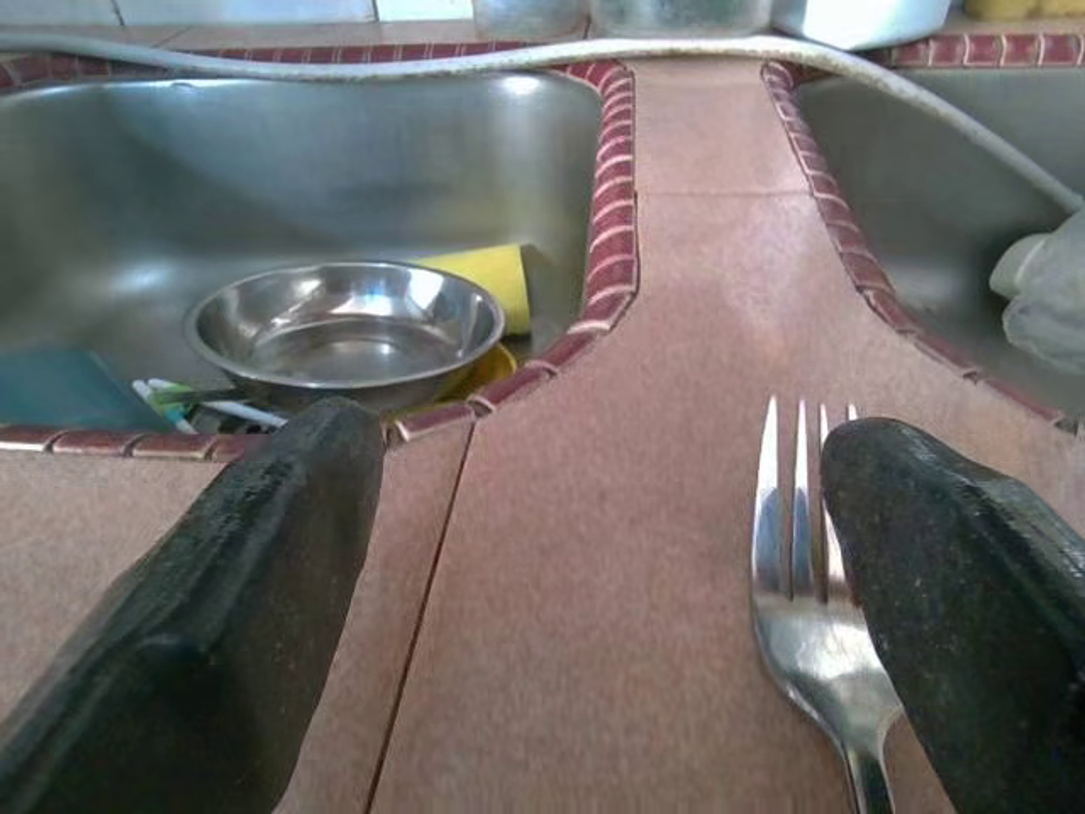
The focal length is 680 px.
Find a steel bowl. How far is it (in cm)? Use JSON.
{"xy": [382, 334], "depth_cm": 35.9}
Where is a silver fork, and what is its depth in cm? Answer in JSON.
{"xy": [816, 643], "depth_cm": 11.1}
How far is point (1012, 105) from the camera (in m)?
0.38
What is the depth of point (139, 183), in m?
0.46
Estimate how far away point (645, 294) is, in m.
0.20
